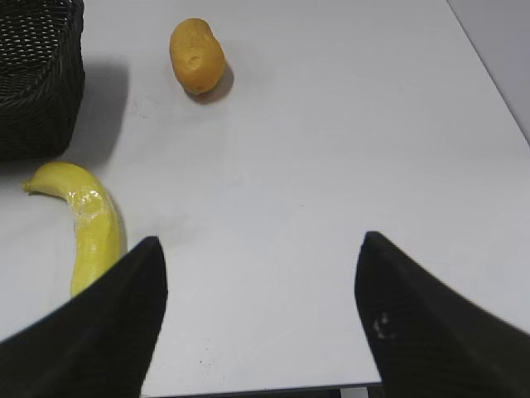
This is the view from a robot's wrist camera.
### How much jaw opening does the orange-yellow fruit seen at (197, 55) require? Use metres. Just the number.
0.059

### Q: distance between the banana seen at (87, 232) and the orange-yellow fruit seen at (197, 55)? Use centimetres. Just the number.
21.8

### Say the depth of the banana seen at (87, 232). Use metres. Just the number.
0.341

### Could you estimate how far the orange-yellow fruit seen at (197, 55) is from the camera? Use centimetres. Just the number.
44.0

